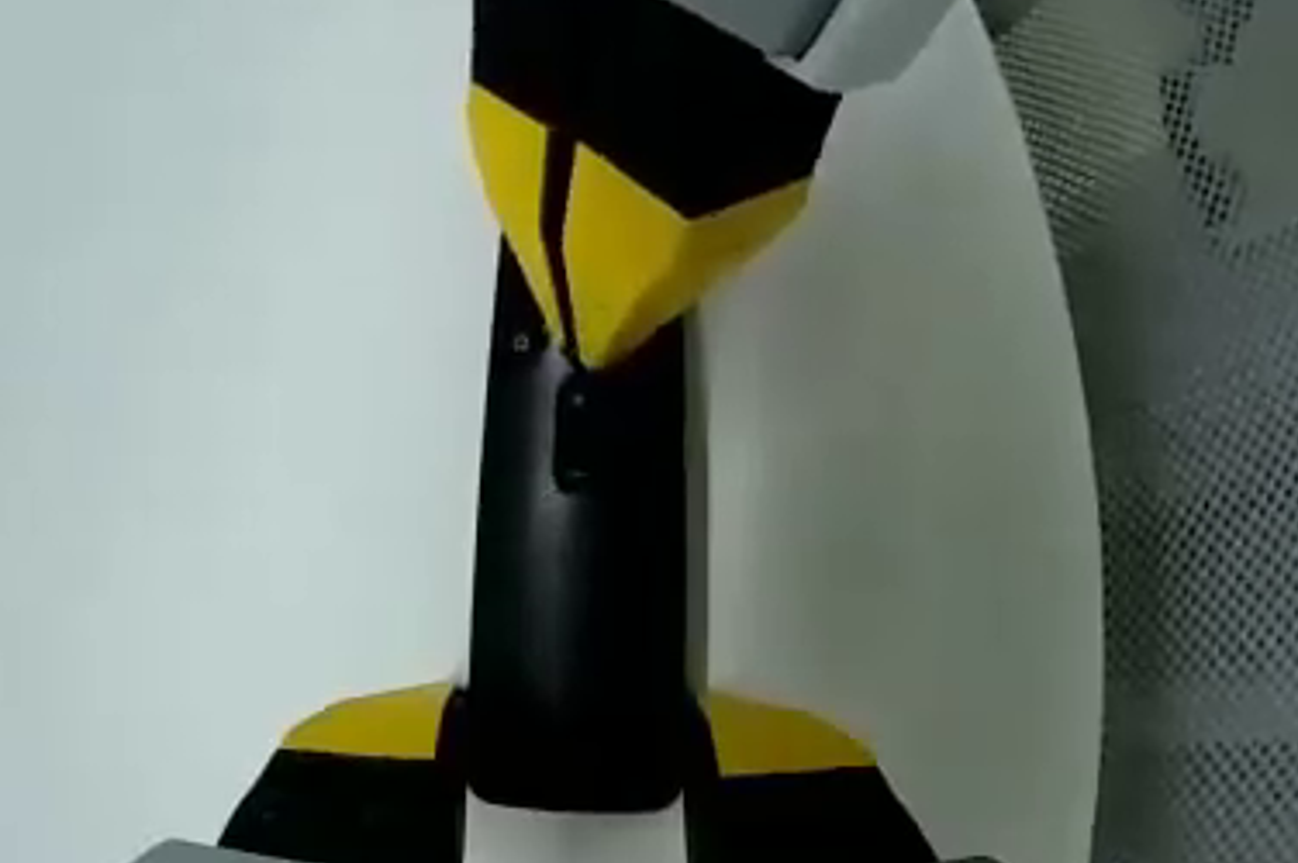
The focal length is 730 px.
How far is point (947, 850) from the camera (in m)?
0.108
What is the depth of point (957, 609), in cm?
13.1
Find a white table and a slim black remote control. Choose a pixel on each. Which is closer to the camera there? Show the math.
White table: pixel (63, 409), depth: about 14.7 cm
Slim black remote control: pixel (564, 547), depth: about 12.6 cm
Comparison: 12.6 < 14.7
Closer to the camera: slim black remote control
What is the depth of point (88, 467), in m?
0.142
